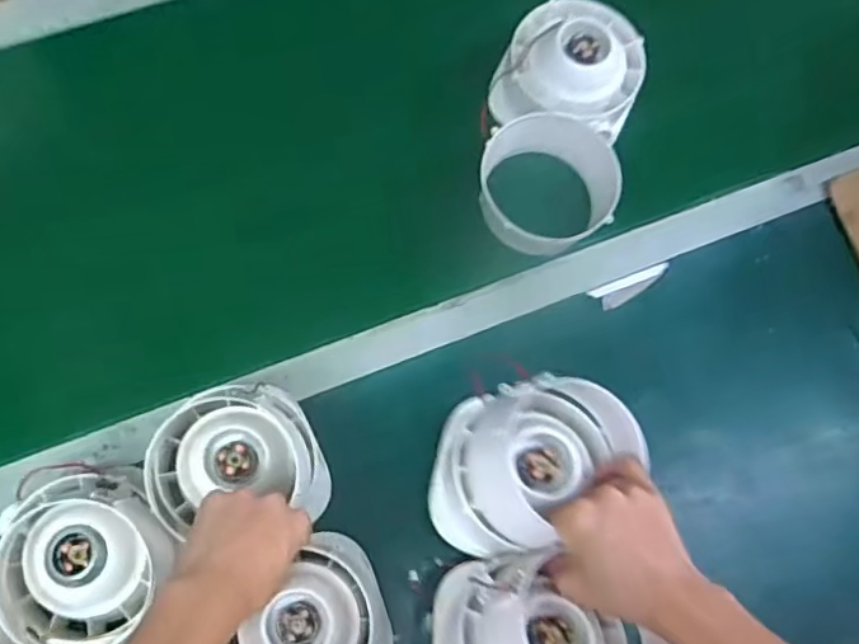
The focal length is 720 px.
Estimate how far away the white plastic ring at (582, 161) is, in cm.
67.4
